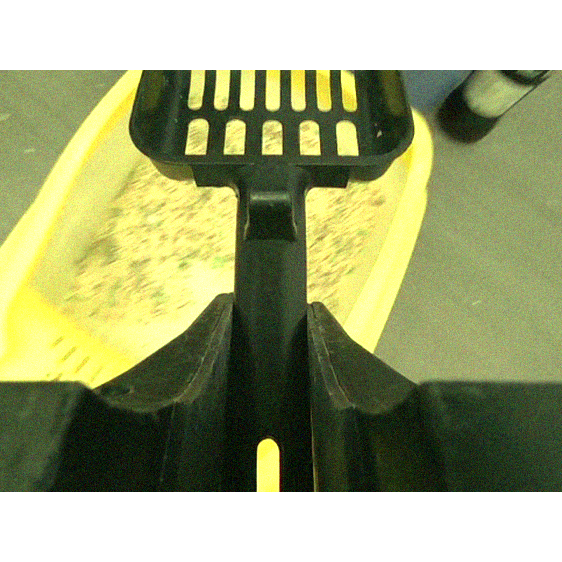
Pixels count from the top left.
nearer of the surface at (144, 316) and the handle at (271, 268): The handle at (271, 268).
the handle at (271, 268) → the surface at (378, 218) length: 344 mm.
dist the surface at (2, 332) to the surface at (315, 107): 264 mm.
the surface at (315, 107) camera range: 182 mm.
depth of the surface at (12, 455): 33 mm.
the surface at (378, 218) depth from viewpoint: 457 mm.
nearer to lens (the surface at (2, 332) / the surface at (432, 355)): The surface at (2, 332).
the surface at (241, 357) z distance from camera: 125 mm.
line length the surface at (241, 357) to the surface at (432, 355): 373 mm.
